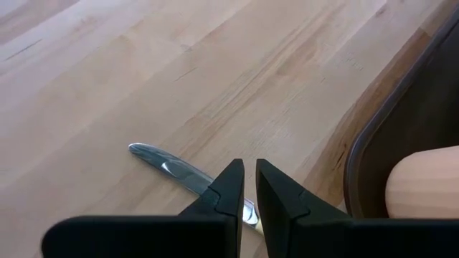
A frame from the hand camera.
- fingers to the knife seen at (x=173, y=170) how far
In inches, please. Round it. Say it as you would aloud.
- Three inches
